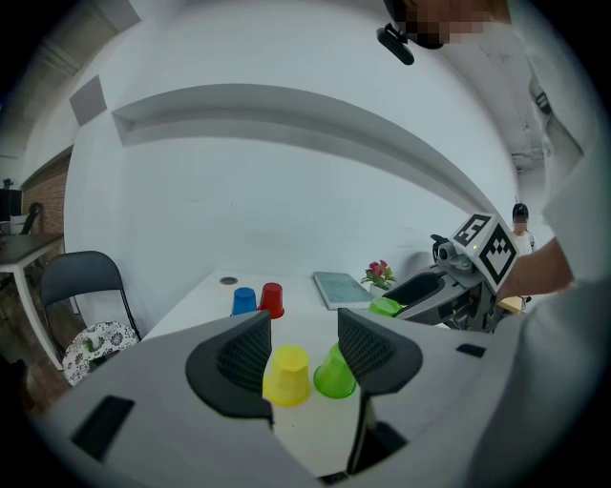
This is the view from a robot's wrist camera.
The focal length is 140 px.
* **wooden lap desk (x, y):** not visible
* **camera range to the spot at pixel [417, 224]:** 72 cm
